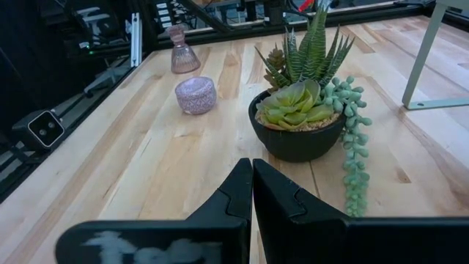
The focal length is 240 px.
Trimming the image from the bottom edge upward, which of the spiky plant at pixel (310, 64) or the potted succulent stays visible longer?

The spiky plant.

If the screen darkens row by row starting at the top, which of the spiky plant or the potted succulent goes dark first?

The spiky plant.

